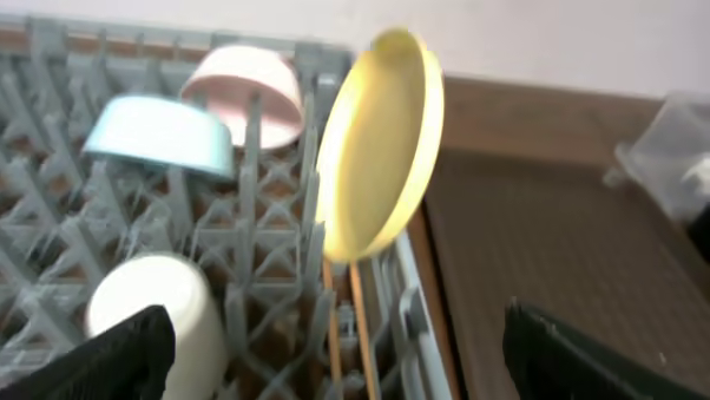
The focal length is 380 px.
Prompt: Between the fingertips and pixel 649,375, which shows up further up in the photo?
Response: the fingertips

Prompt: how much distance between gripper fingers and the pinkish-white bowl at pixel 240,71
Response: 275 millimetres

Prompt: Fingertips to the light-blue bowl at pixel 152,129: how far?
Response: 233 millimetres

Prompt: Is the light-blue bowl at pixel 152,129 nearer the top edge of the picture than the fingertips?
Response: yes

